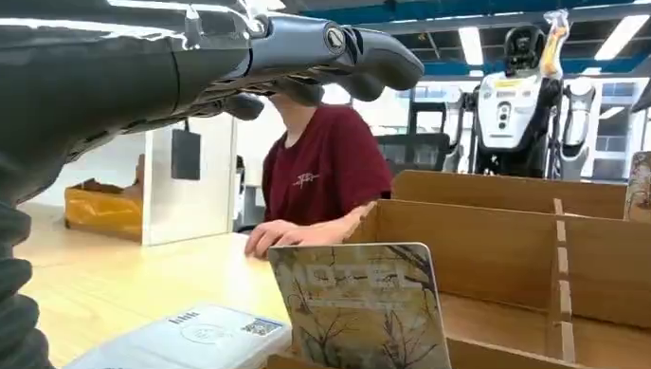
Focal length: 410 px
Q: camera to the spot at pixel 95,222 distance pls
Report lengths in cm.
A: Looks like 62.8 cm.
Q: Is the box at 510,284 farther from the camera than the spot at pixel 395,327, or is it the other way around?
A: That would be the box at 510,284.
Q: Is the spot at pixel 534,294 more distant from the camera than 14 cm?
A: yes
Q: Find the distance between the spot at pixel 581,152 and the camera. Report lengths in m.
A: Approximately 1.397 m.
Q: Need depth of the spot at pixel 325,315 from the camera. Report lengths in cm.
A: Maybe 13.3 cm.
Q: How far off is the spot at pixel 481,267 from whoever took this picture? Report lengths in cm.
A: About 21.2 cm.
